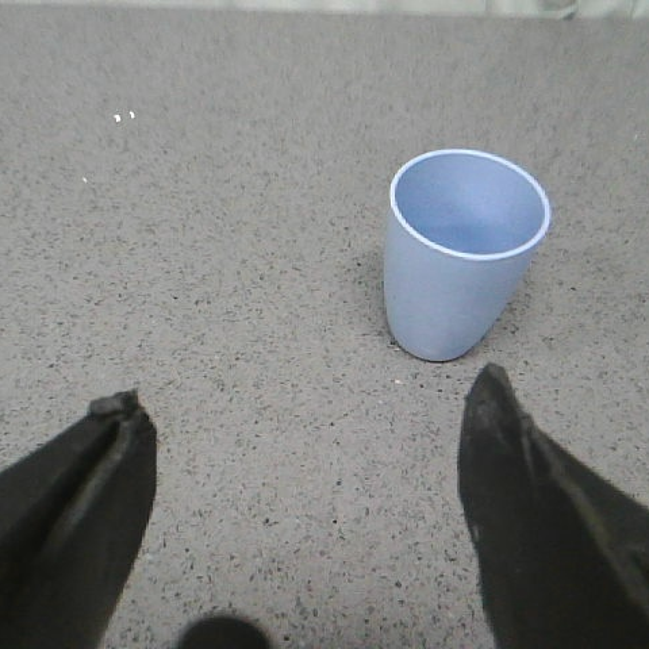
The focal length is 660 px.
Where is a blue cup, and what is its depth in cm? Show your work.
Position in the image: (471, 215)
Edge pixels: (397, 339), (496, 156)
Size in the image = sqrt((496 - 397)^2 + (339 - 156)^2) = 208 px
Physical size ≈ 11.5 cm
Depth = focal length * physical size / size in the image = 660 * 11.5 / 208 = 36.5 cm
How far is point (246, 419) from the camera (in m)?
0.361
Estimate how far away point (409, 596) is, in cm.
30.7
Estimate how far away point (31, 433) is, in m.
0.352
